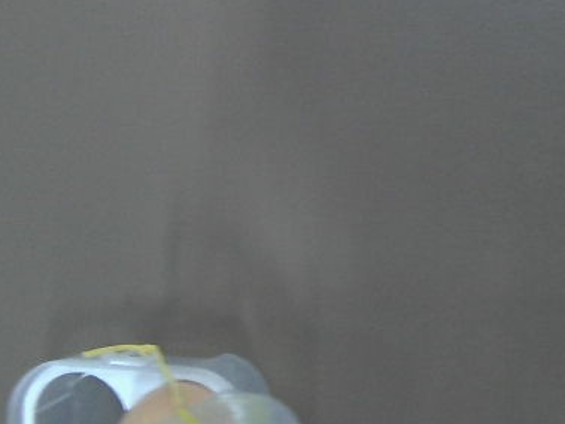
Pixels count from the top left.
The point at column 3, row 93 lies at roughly 33.8 centimeters from the camera.
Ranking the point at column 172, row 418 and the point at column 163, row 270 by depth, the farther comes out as the point at column 163, row 270.
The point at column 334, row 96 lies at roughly 29.1 centimeters from the camera.
